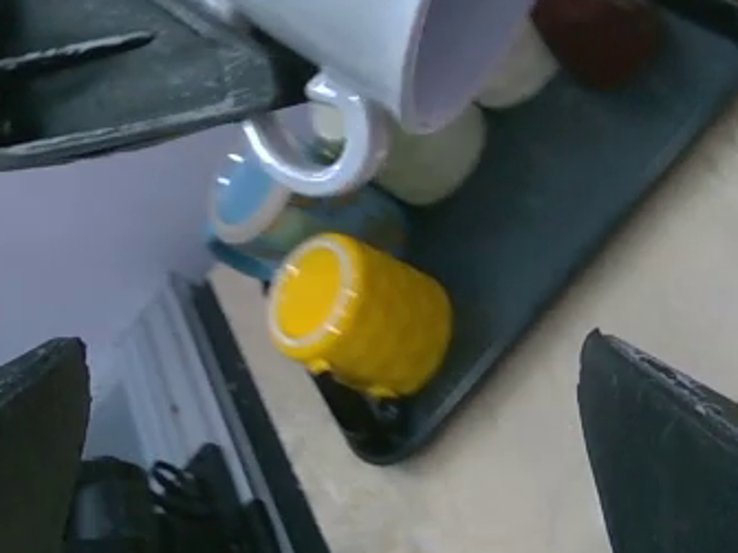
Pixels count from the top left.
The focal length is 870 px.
**Keeping the yellow mug where it is, which way must the black tray at pixel (578,155) be moved to reach it, right or left?**
left

**If the robot picked up the black tray at pixel (578,155), which way would it have to carry it in the image to reach the yellow mug, down or up?**
down

**Compared with 60 mm, is the yellow mug narrower? Yes or no?**
No.

